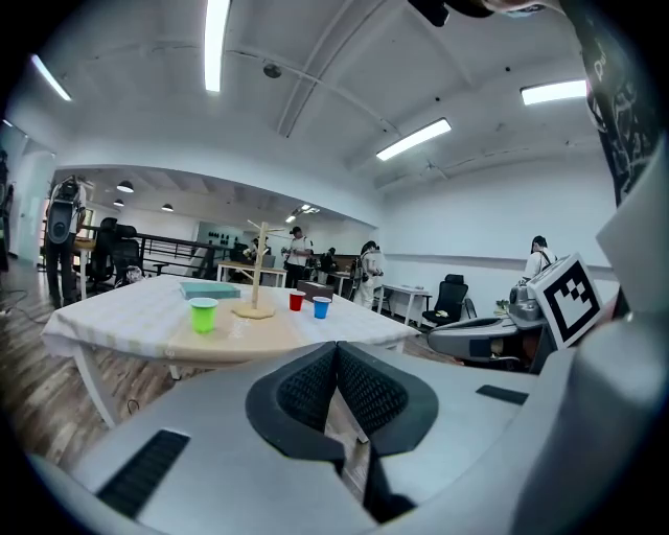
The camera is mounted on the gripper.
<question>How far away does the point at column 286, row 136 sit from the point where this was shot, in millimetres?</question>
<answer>2786 millimetres</answer>
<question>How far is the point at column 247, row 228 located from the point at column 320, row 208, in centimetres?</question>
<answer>284.5 centimetres</answer>
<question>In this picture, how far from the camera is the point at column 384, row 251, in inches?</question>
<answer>170.5 inches</answer>
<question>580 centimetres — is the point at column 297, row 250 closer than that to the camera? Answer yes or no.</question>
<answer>yes</answer>
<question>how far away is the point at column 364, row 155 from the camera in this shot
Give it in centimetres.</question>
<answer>322.7 centimetres</answer>
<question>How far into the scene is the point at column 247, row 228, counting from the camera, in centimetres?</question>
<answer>483.2 centimetres</answer>
